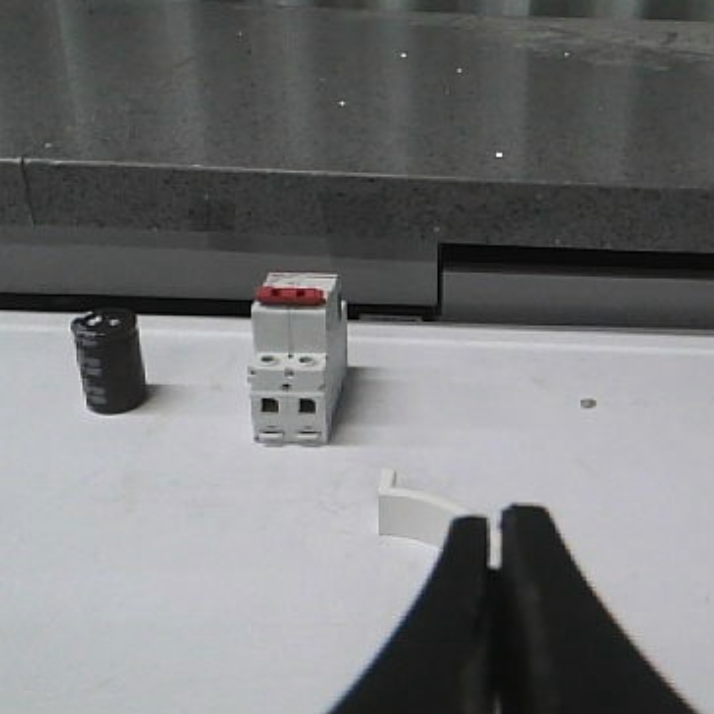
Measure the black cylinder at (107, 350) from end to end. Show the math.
Physical span ~ 5.1 cm
Endpoints: (101, 311), (118, 412)
Apparent span = sqrt((118 - 101)**2 + (412 - 311)**2) = 102 px
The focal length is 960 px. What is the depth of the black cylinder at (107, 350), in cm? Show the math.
Distance = focal length * physical span / apparent span = 960 * 5.1 / 102 = 48.0 cm
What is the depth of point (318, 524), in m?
0.416
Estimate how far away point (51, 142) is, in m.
0.562
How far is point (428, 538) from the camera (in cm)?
40.7
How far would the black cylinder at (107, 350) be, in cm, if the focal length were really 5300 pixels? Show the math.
Distance = focal length * physical span / apparent span = 5300 * 5.1 / 102 = 265.0 cm
